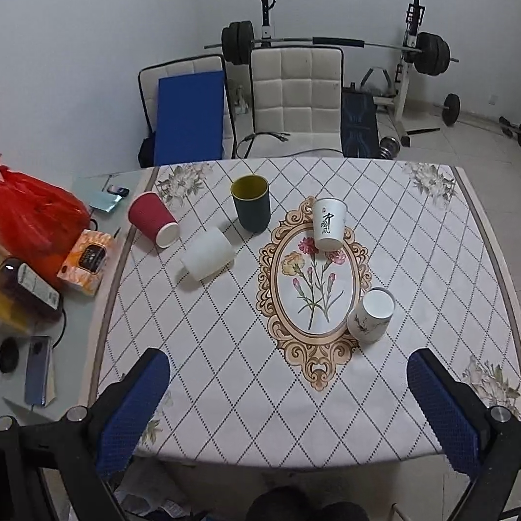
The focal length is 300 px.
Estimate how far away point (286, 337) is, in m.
0.472
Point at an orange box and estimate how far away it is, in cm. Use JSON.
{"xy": [87, 262], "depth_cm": 49.6}
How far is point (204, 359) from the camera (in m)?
0.452
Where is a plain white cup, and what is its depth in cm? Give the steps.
Position in the image: (207, 254)
Edge pixels: (185, 269), (228, 240)
Size in pixels = √((228 − 185)² + (269 − 240)²) = 52 px
Real size ≈ 9.1 cm
Distance = focal length × real size ÷ size in pixels = 300 × 9.1 ÷ 52 = 52.5 cm
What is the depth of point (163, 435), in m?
0.383
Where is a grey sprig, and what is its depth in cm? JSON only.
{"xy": [371, 315], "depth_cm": 40.4}
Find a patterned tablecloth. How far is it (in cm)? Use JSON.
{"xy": [431, 273], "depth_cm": 52.6}
